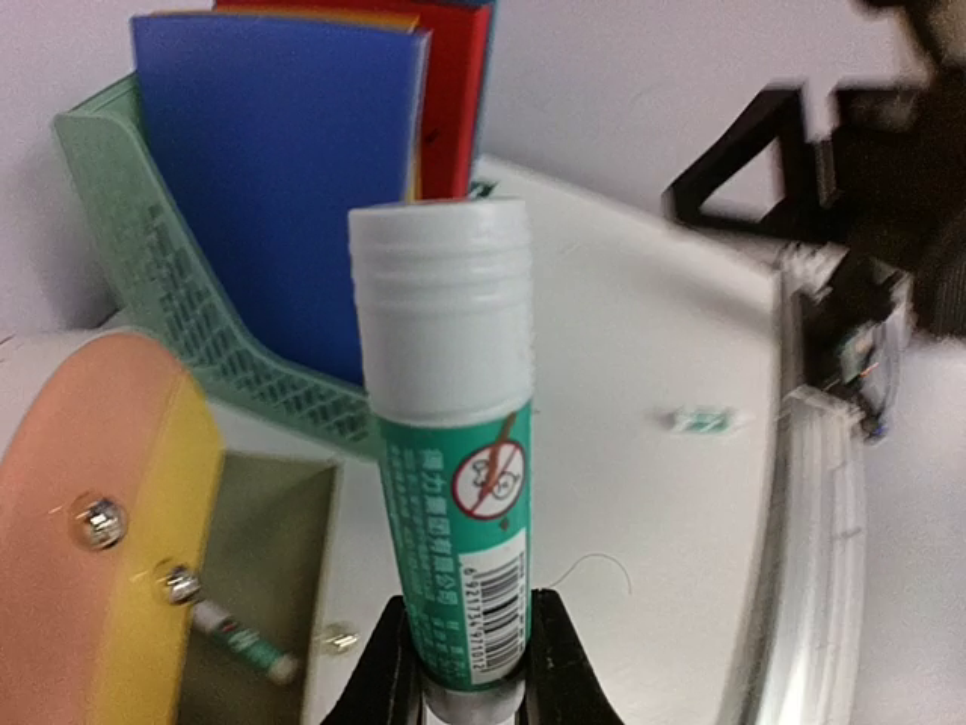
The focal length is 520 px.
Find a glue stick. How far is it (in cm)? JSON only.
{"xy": [441, 268], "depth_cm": 4.9}
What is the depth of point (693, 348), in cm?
51.5
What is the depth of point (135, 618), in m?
0.165
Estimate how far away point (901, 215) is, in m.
0.136
